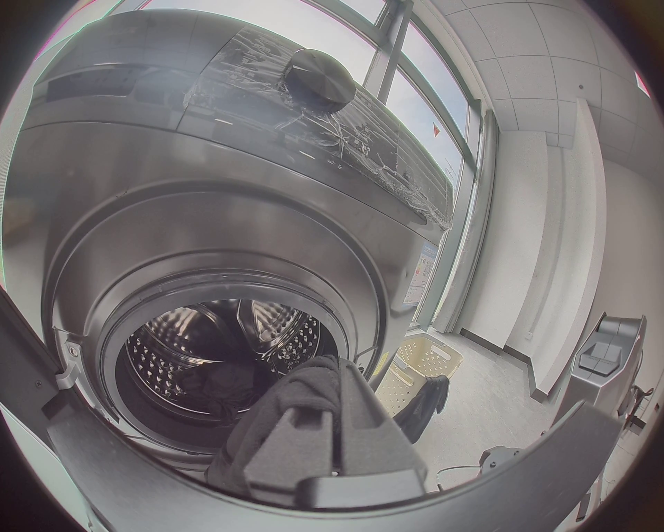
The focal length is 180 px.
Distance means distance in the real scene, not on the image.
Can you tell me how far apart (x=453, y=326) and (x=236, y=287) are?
2.373 metres

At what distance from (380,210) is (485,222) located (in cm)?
223.2

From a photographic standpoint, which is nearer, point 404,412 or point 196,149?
point 196,149

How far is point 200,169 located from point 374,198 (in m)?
0.154

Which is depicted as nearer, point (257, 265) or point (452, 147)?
point (257, 265)

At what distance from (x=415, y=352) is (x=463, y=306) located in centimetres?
154.3

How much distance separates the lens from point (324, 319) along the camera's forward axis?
0.197 metres

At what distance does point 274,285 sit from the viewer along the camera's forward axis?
6.06 inches

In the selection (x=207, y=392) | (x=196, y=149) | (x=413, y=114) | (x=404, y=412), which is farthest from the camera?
(x=413, y=114)

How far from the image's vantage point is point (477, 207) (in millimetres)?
1583

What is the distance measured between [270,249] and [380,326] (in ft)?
0.676

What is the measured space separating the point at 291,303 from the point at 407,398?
0.611 meters

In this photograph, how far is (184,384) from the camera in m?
0.235

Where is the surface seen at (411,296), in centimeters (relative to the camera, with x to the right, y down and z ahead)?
(13.5, 5.3, 28.7)

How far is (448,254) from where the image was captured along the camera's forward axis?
167.8 cm

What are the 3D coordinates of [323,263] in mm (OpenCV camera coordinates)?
(-7, -1, 178)

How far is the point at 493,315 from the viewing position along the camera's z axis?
158.5cm

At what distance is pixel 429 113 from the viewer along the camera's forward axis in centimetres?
106.1

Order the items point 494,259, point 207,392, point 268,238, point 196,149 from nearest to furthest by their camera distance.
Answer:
point 196,149 < point 268,238 < point 207,392 < point 494,259

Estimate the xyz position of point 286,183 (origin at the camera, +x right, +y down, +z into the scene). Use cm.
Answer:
(-3.4, -6.2, 12.8)

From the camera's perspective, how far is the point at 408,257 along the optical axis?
24.4 centimetres

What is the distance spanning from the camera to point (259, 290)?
0.481 ft

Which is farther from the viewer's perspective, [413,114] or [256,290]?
[413,114]
